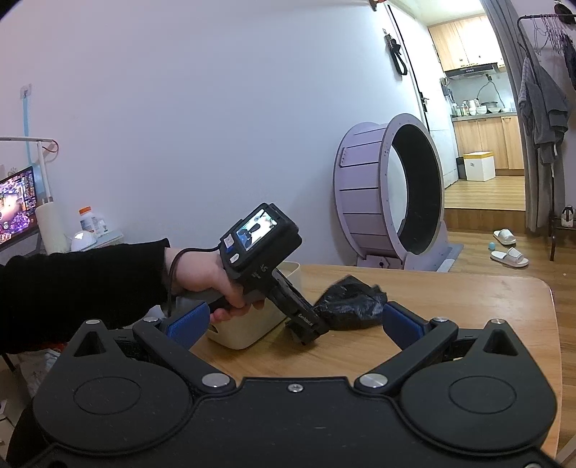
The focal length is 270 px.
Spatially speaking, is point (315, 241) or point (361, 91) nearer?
point (315, 241)

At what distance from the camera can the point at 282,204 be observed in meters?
1.215

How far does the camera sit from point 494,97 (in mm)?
2365

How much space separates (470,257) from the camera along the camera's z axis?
138.9cm

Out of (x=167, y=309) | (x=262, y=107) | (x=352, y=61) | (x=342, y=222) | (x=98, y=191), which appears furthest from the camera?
(x=352, y=61)

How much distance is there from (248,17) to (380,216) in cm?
116.6

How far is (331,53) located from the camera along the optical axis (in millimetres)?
1327

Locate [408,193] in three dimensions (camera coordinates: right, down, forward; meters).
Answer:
(0.762, -0.309, 1.686)

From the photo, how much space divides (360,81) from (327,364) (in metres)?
1.728

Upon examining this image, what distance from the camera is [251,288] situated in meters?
0.294

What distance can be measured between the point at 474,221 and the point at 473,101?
1.985m

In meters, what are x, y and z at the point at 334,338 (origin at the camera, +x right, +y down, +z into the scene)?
(0.055, 0.140, 0.362)

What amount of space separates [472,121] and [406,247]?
7.661ft

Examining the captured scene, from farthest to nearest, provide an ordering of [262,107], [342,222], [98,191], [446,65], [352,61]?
[446,65] → [352,61] → [342,222] → [262,107] → [98,191]

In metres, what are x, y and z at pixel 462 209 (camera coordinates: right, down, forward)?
(1.279, -0.228, 1.771)

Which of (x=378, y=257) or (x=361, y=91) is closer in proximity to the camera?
(x=378, y=257)

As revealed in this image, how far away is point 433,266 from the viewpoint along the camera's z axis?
4.625 ft

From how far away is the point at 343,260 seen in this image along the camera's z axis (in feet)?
4.945

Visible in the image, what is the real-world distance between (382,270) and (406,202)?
53.40 inches

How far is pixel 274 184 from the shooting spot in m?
1.178

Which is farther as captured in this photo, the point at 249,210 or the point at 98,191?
the point at 249,210

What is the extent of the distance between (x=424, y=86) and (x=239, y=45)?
205.7 cm

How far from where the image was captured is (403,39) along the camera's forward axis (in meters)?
1.909
